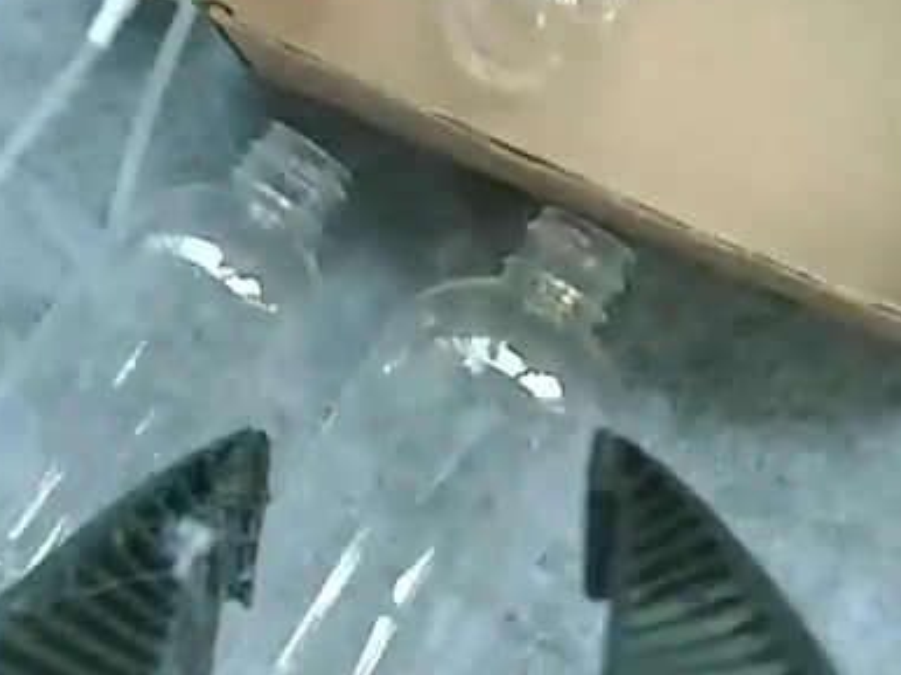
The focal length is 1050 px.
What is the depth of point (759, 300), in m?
0.19
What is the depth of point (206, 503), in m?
0.11
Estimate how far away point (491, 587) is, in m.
0.19
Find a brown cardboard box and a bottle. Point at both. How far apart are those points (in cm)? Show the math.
Brown cardboard box: pixel (832, 103), depth ~ 19.0 cm
Bottle: pixel (416, 510), depth ~ 19.2 cm
Gap across the image ~ 10.5 cm
Depth gap = 19.2 - 19.0 = 0.2 cm
Total distance = sqrt(gap across the image**2 + depth gap**2) = sqrt(10.5**2 + 0.2**2) = 10.5 cm
